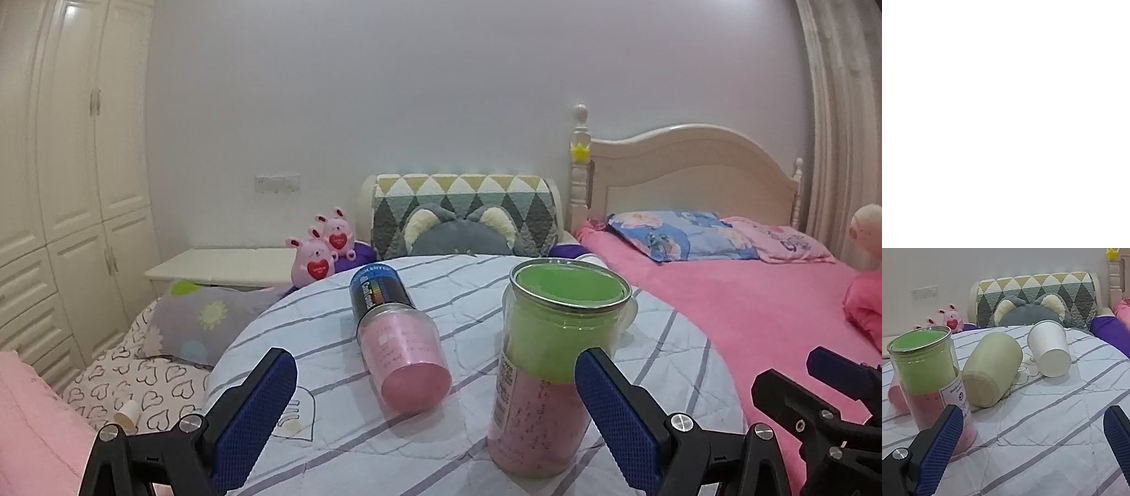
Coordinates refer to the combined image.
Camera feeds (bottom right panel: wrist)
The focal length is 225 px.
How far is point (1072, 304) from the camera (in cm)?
114.7
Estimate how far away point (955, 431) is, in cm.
10.3
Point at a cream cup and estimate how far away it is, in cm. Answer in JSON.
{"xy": [993, 368], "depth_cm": 29.2}
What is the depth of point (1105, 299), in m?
1.31
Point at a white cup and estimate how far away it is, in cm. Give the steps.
Location: (1048, 349)
Opposite edges: (1031, 353), (1067, 344)
Size in the image = √((1067 − 1031)² + (353 − 344)²) = 37 px
Real size ≈ 5.9 cm
Distance = focal length × real size / size in the image = 225 × 5.9 / 37 = 35.9 cm
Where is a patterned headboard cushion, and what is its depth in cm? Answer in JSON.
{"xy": [1034, 295], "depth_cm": 117.7}
